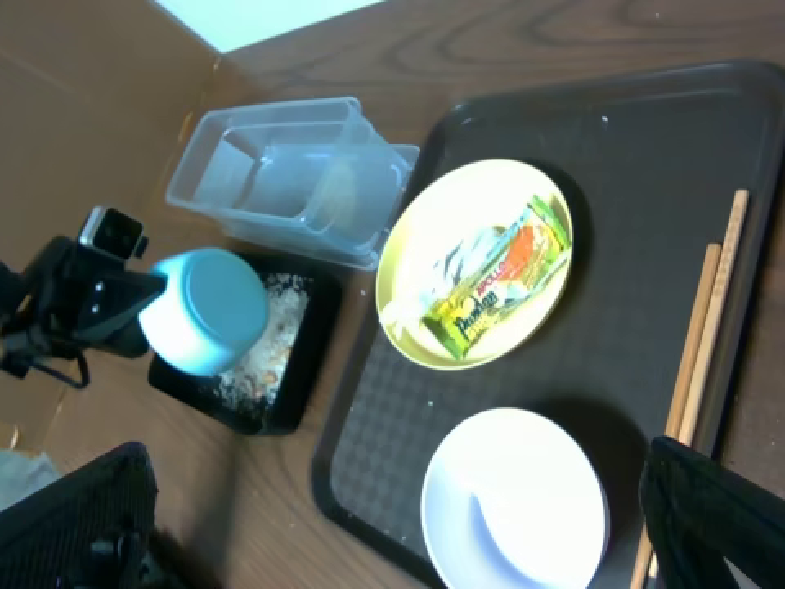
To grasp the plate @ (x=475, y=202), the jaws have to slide right.
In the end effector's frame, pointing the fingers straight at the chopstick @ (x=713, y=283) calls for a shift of 7.8 inches to the right and 2.3 inches down.
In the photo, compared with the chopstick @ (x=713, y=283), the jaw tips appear lower.
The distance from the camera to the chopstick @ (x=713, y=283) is 12.7 inches.
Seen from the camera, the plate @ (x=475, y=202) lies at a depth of 18.4 inches.
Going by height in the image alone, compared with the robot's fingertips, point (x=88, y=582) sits lower.
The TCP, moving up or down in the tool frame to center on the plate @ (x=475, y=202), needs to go 2.0 inches down.
